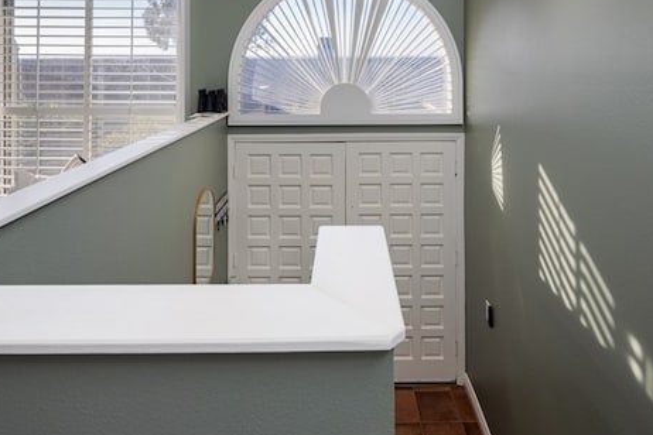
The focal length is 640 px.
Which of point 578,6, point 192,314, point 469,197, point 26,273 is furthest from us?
point 469,197

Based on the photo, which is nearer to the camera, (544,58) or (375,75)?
(544,58)

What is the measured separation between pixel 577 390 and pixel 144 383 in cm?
210

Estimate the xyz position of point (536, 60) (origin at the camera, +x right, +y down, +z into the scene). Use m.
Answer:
(0.98, -0.74, 2.98)

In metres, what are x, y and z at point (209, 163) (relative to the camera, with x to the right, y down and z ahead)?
(-0.75, -0.35, 4.14)

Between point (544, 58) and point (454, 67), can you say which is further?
point (454, 67)

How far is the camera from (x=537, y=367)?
2955mm

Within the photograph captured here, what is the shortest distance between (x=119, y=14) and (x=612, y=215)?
4.07 meters

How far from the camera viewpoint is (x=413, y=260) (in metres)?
5.07

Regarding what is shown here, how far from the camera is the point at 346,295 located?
2.93 ft

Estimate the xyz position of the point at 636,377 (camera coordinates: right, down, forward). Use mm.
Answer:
(949, 491, 1910)

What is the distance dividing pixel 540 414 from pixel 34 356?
2.63m

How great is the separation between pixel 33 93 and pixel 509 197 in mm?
3648

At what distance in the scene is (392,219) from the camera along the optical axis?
5.08 metres

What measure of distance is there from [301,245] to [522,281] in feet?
7.16

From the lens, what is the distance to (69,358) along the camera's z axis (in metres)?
0.76

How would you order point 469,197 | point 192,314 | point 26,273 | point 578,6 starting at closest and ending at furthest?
point 192,314
point 26,273
point 578,6
point 469,197

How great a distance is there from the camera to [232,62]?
492cm

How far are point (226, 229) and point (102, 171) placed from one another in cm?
311

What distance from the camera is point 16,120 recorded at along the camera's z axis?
4.96 meters

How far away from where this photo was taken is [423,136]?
501cm

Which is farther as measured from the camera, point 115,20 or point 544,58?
point 115,20

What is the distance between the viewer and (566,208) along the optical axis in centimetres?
256
